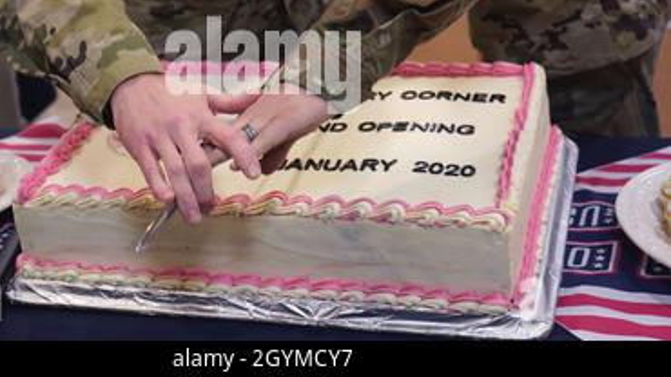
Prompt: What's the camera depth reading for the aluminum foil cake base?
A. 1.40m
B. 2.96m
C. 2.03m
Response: A

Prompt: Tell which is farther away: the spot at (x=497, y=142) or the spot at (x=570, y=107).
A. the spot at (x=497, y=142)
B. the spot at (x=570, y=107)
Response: B

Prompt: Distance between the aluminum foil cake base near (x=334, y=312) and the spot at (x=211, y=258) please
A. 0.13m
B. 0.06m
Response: A

